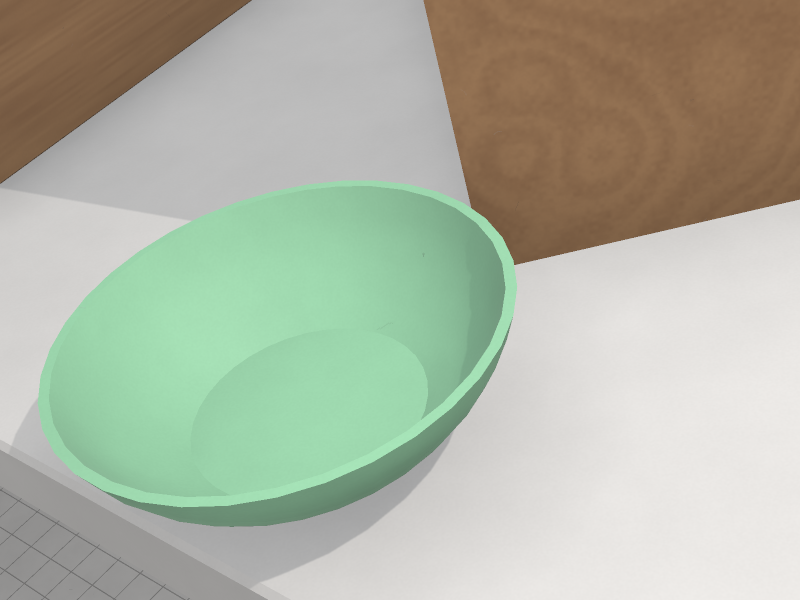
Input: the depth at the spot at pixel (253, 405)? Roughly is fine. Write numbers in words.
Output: Three hundred thirty-seven millimetres.
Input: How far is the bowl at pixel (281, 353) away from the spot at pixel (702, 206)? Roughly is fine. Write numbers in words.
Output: One hundred thirty-six millimetres.
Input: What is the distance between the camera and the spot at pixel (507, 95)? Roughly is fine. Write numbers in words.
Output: Three hundred thirty-two millimetres.
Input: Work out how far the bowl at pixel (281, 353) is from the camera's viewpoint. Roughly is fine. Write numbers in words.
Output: Three hundred fifty-three millimetres.
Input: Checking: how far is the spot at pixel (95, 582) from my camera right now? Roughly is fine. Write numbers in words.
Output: One thousand five hundred seventy-five millimetres.
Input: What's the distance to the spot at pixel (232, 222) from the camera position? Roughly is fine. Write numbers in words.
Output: Three hundred sixty millimetres.
